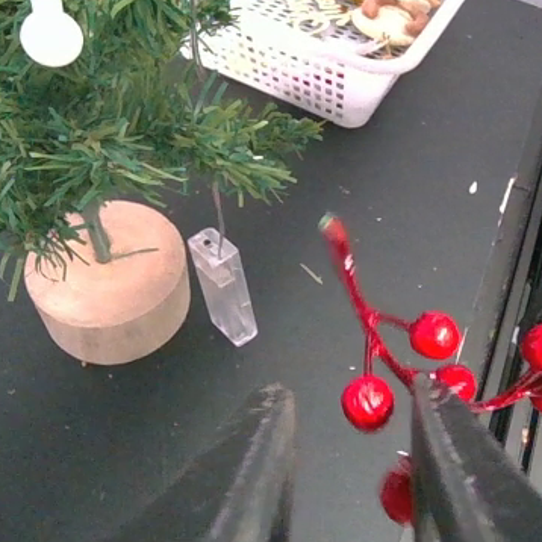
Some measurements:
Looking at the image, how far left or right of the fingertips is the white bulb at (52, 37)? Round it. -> Roughly 8 cm left for the white bulb at (52, 37).
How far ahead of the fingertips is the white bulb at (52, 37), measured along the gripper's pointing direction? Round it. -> 9 cm more.
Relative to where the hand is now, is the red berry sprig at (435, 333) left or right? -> Looks like right.
